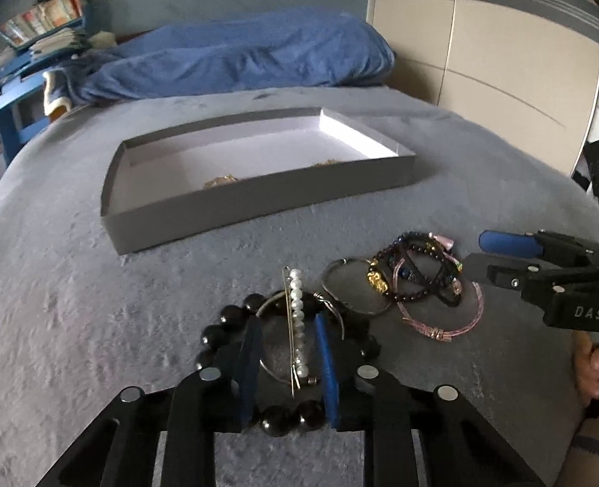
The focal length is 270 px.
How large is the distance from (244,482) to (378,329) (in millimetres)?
104

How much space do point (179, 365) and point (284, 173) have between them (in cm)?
14.4

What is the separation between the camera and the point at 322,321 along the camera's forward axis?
111 mm

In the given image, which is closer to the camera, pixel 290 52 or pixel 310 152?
pixel 310 152

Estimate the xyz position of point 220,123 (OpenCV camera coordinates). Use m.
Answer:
(-0.102, -0.158, 0.315)

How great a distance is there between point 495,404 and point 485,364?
0.026 metres

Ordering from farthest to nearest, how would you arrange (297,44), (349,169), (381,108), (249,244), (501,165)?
1. (297,44)
2. (381,108)
3. (501,165)
4. (349,169)
5. (249,244)

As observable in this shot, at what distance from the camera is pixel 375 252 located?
18.7 centimetres

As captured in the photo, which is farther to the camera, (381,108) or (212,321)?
(381,108)

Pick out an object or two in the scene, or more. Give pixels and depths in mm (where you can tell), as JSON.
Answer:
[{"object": "grey bedspread", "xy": [52, 318]}, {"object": "grey tray", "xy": [247, 205], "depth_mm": 193}, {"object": "black bead bracelet", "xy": [221, 331]}]

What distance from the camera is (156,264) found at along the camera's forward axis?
0.164 metres

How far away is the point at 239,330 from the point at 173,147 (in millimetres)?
272

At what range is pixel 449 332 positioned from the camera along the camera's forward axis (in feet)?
0.422

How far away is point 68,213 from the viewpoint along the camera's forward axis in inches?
8.05

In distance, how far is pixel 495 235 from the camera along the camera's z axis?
17.8 centimetres

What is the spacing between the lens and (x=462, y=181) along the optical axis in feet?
1.009

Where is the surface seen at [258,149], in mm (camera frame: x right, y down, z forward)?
(-49, -117, 314)

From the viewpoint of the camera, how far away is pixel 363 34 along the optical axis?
826mm
